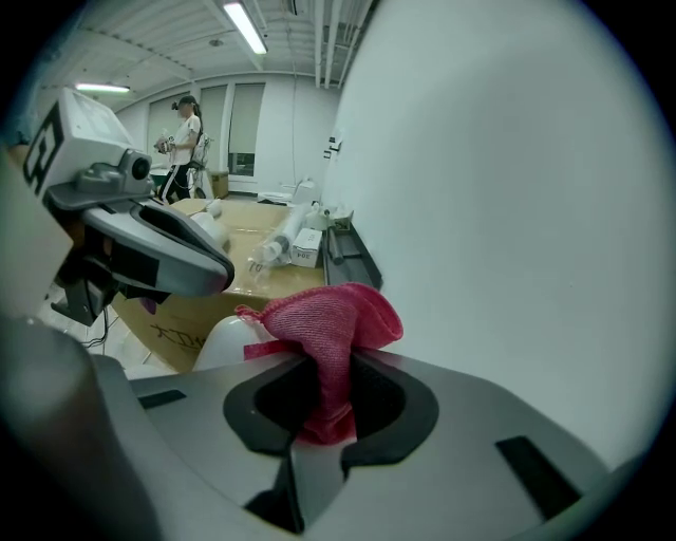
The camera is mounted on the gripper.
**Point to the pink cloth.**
(x=330, y=328)

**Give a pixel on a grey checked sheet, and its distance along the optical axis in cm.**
I can't answer that: there isn't a grey checked sheet in the photo.

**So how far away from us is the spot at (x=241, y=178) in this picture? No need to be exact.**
313 cm, roughly.

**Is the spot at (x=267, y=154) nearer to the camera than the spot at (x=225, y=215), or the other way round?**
The closer one is the spot at (x=225, y=215).

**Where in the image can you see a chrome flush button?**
No chrome flush button in view, so I can't say.

